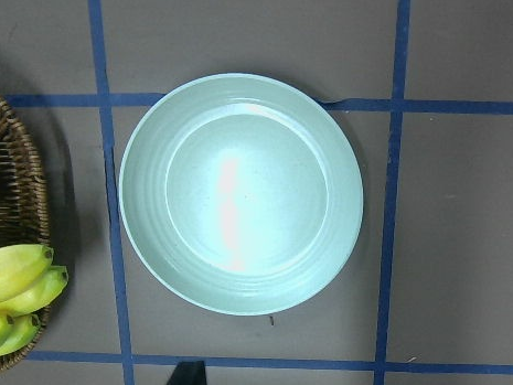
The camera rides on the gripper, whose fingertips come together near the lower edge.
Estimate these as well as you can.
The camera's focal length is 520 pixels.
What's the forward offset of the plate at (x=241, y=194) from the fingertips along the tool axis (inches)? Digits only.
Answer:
11.1
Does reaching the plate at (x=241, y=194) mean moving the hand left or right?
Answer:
left
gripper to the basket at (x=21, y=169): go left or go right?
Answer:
left
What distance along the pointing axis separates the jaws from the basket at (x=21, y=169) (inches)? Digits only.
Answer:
10.8
